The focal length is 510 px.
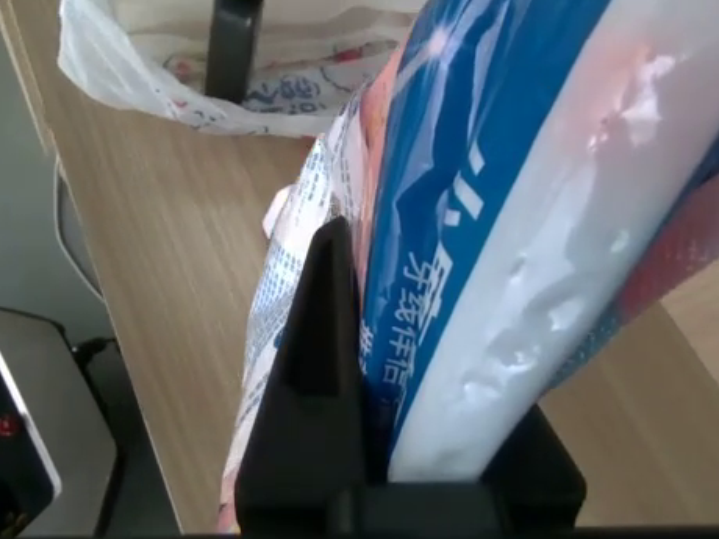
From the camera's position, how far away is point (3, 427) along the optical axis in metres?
1.090

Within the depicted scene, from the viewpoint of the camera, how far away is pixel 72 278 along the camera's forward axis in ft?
3.340

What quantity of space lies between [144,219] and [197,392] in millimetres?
141

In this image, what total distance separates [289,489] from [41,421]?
1.322m

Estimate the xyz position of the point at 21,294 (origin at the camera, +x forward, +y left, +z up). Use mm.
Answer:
(975, 682, -50)

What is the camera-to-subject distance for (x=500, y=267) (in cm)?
5.6

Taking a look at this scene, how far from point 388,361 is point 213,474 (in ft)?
1.008

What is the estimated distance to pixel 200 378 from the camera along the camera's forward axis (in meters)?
0.353

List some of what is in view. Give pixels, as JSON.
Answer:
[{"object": "pouch", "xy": [511, 257]}]

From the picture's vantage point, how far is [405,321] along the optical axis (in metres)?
0.066

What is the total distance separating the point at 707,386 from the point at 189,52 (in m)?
0.548

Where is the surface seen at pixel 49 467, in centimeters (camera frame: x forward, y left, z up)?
(111.1, 71.0, -45.5)

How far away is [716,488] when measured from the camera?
0.460 metres

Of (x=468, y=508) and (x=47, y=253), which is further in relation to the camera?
(x=47, y=253)

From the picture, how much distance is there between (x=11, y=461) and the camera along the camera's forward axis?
1.085 m

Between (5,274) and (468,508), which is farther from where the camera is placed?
(5,274)

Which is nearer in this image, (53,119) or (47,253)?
(53,119)

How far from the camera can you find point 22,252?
100.8cm
